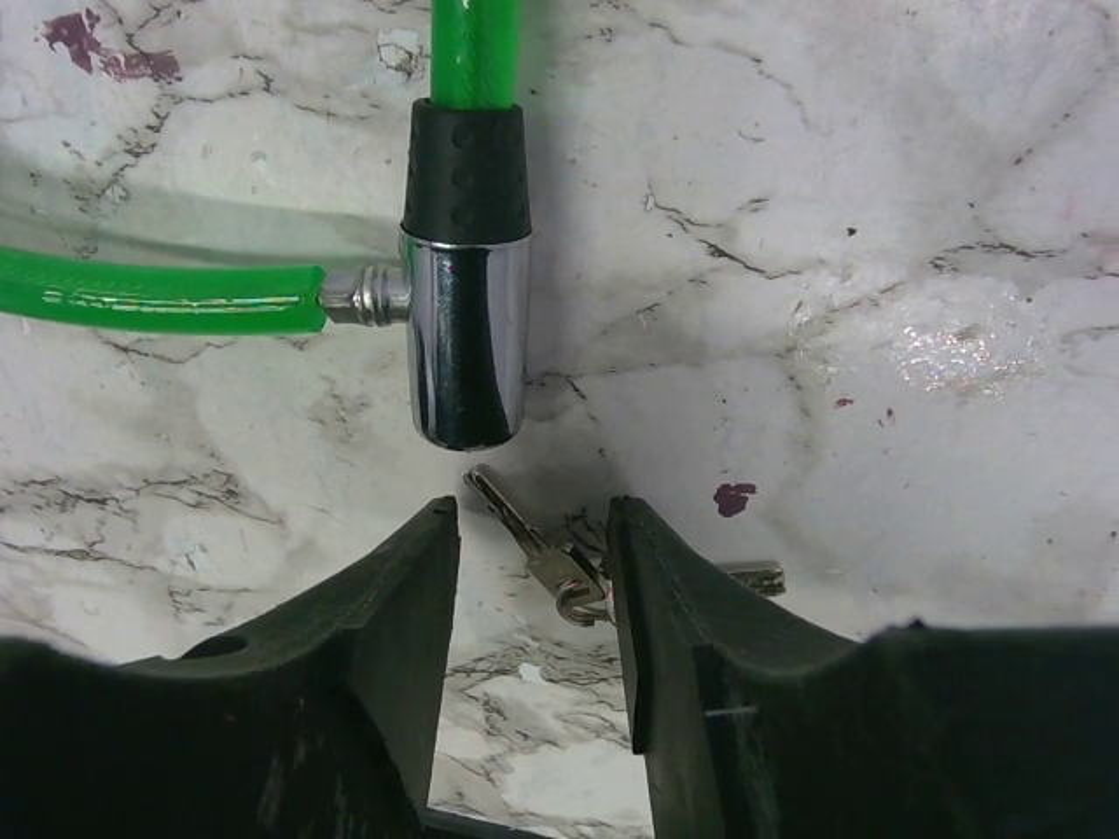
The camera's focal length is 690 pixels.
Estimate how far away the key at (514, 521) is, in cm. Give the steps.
Actual size ~ 4.4 cm
Edges: (466, 473), (595, 602)
Size in the image = sqrt((595 - 466)**2 + (602 - 473)**2) = 182 px
Distance = focal length * actual size / size in the image = 690 * 4.4 / 182 = 16.7 cm
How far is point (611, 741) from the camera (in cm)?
19.0
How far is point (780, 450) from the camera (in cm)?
13.8
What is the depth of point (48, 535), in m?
0.188
